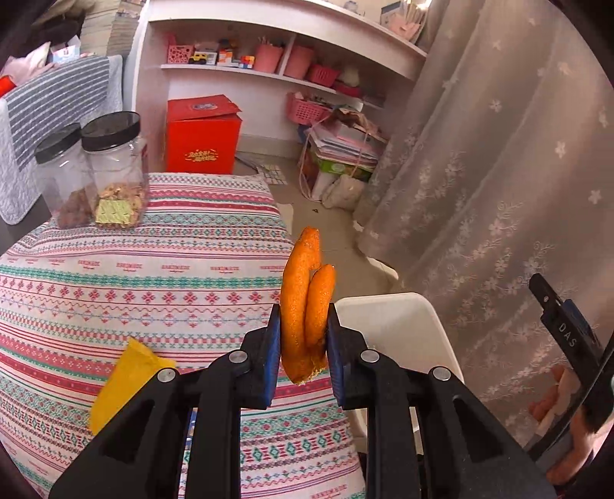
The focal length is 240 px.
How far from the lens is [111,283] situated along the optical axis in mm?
237

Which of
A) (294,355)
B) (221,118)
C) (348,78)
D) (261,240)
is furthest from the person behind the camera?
(348,78)

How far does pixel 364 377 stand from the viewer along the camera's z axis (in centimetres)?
7.0

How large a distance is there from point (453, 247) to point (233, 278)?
45.7cm

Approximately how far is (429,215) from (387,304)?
0.385 m

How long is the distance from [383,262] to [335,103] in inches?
31.60

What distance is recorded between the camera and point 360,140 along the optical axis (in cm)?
79.2

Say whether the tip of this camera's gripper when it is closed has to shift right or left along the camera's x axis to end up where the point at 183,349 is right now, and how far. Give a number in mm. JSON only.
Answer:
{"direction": "left", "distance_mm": 133}

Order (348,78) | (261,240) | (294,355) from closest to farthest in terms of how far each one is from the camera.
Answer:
(294,355) → (261,240) → (348,78)

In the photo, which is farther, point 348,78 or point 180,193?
point 348,78

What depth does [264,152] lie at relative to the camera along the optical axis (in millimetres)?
1141

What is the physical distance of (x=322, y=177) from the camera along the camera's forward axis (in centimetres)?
90.9

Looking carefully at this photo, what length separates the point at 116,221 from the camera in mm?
277

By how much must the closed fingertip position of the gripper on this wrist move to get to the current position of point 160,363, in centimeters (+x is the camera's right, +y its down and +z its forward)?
(-14.4, 7.7, 6.0)

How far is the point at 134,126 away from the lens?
0.209m

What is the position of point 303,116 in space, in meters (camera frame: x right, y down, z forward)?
(0.003, -0.585, 0.886)

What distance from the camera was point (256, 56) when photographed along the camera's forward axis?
67.5 cm

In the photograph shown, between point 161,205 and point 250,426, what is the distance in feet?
1.178

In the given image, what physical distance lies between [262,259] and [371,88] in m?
0.945

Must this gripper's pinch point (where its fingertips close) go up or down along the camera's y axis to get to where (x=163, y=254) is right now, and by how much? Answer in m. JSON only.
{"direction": "up", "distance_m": 0.034}

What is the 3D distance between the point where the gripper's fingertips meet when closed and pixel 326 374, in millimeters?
167

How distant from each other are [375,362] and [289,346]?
0.043m

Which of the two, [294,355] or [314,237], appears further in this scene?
[314,237]

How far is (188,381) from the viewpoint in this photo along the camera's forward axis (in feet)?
0.215

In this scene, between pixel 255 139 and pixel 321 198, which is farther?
pixel 255 139

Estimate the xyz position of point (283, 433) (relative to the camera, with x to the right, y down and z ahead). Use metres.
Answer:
(-0.021, 0.188, 0.195)

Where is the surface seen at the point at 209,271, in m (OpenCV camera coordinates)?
(-0.127, 0.025, 0.305)
